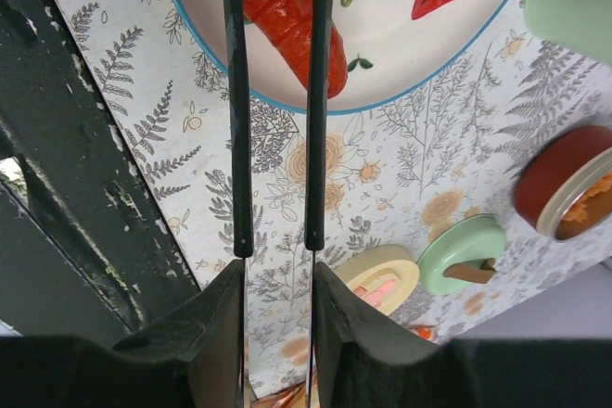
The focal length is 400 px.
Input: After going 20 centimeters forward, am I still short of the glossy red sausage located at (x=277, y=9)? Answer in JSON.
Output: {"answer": false}
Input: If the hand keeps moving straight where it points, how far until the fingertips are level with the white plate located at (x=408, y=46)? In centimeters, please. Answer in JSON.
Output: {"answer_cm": 14.6}
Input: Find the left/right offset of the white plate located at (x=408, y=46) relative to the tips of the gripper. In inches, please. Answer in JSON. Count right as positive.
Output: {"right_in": 3.0}
